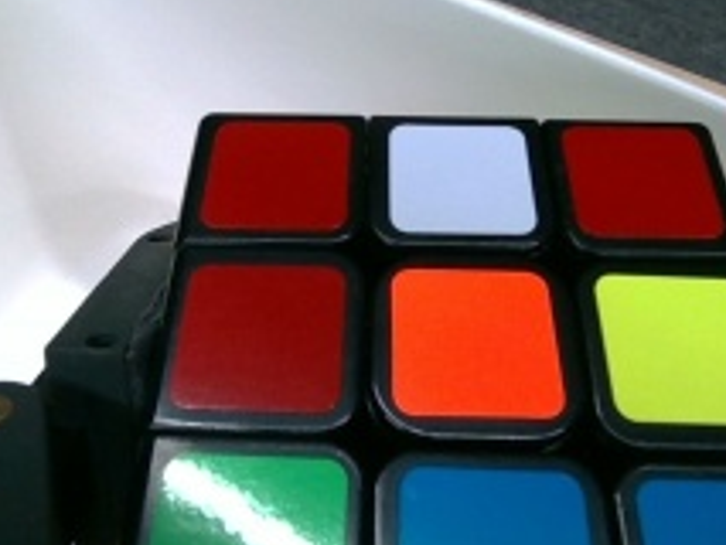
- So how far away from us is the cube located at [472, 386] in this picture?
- roughly 6.8 centimetres
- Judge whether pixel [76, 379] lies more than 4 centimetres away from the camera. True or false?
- true
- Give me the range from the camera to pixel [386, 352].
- roughly 7.1 centimetres
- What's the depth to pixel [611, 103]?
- roughly 11.9 centimetres
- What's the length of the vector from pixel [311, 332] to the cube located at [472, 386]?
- roughly 1.6 centimetres
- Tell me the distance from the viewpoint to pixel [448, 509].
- roughly 6.1 centimetres
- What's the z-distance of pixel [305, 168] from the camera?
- roughly 8.5 centimetres
